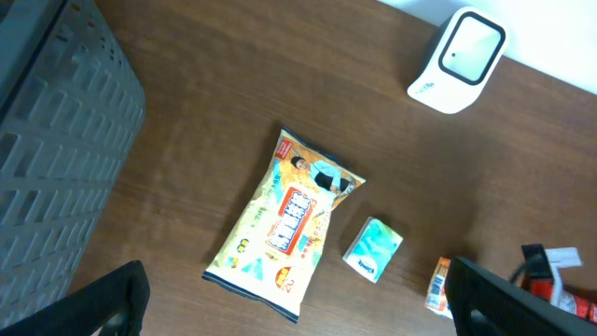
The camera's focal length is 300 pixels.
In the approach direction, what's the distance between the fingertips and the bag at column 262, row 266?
About 22.7 cm.
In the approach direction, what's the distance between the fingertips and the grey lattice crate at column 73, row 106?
About 15.7 cm.
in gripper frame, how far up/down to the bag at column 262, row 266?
Move 21.6 cm down.
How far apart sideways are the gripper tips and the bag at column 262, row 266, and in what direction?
4.8 cm to the left, approximately.
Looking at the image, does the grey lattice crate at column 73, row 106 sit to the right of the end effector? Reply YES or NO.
NO
